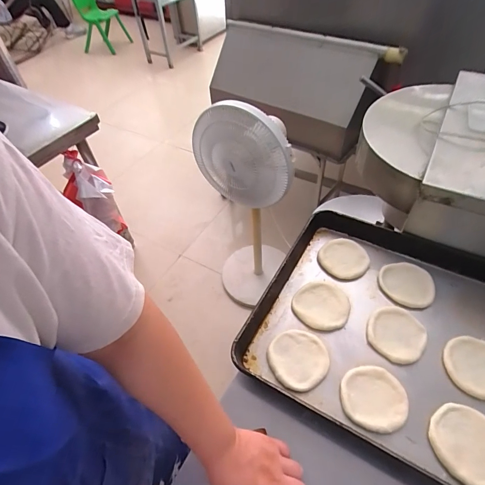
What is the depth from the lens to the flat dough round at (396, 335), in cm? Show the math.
Edges: (366, 335), (427, 335)
Physical span across the line of sight ≈ 11.0 cm
Span in pixels = 427 - 366 = 61 px
Focal length ≈ 330 px
Distance = focal length * physical span / span in pixels = 330 * 11.0 / 61 = 59.5 cm
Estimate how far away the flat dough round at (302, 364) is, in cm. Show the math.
Edges: (266, 359), (329, 359)
Physical span across the line of sight ≈ 10.9 cm
Span in pixels = 329 - 266 = 63 px
Distance = focal length * physical span / span in pixels = 330 * 10.9 / 63 = 57.1 cm
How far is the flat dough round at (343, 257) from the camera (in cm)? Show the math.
Edges: (317, 260), (370, 260)
Physical span across the line of sight ≈ 11.3 cm
Span in pixels = 370 - 317 = 53 px
Distance = focal length * physical span / span in pixels = 330 * 11.3 / 53 = 70.4 cm
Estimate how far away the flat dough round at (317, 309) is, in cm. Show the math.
Edges: (291, 306), (350, 306)
Physical span across the line of sight ≈ 11.5 cm
Span in pixels = 350 - 291 = 59 px
Distance = focal length * physical span / span in pixels = 330 * 11.5 / 59 = 64.3 cm
